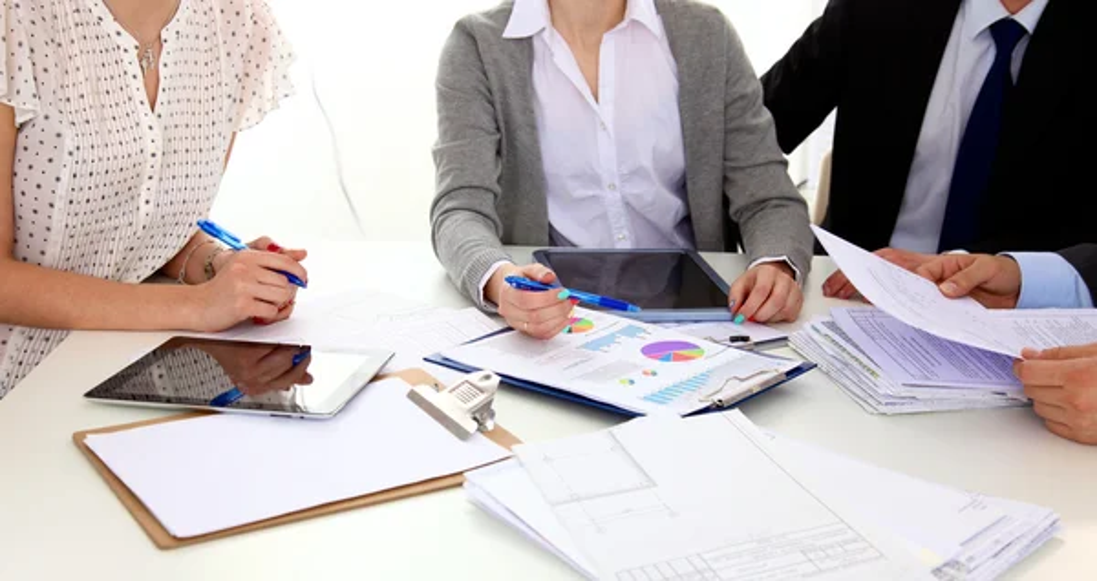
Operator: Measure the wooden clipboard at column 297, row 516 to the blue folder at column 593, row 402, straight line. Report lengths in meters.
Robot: 0.27
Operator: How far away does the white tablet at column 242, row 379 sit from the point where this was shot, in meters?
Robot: 1.21
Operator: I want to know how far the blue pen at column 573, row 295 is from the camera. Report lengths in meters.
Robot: 1.32
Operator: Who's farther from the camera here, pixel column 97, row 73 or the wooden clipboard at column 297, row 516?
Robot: pixel column 97, row 73
